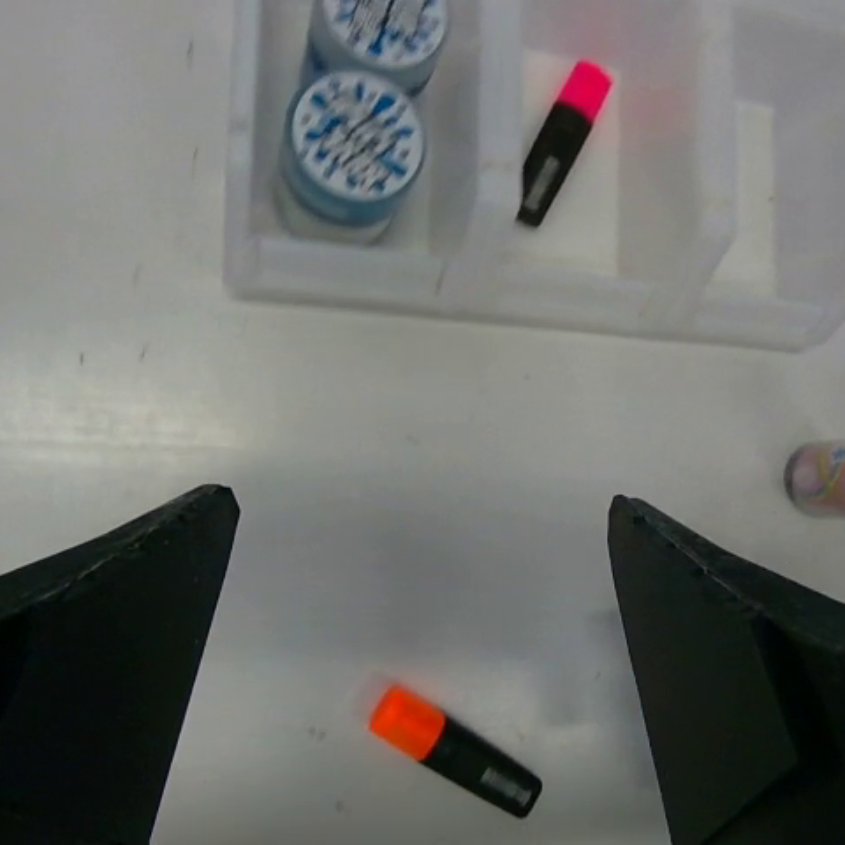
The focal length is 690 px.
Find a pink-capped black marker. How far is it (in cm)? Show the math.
Location: (576, 110)
Opposite edges: (539, 133), (578, 153)
Size in pixels = √((578 − 539)² + (153 − 133)²) = 44 px
True size ≈ 2.6 cm
Depth = focal length × true size / size in pixels = 690 × 2.6 / 44 = 40.8 cm
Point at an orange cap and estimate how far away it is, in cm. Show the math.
Location: (404, 720)
Opposite edges: (379, 705), (437, 740)
Size in pixels = √((437 − 379)² + (740 − 705)²) = 68 px
True size ≈ 3.5 cm
Depth = focal length × true size / size in pixels = 690 × 3.5 / 68 = 35.5 cm
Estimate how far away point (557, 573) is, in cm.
39.9
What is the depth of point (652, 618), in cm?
11.7
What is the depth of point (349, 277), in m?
0.34
